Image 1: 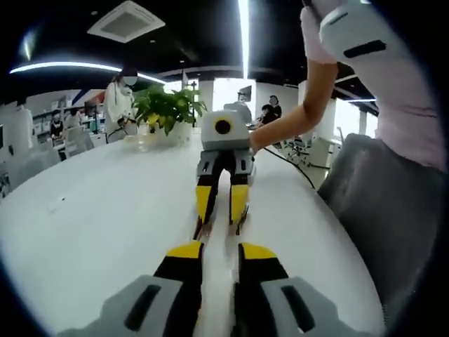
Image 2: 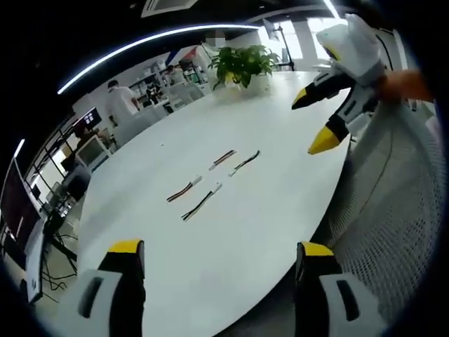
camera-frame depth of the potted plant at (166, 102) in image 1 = 56.7 cm
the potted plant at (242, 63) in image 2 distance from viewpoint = 58.8 cm
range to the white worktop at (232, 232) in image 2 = 21.0 cm
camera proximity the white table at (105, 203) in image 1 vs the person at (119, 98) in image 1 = the white table
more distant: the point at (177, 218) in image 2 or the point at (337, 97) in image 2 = the point at (337, 97) in image 2
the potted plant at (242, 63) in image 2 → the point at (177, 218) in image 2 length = 73.6 cm
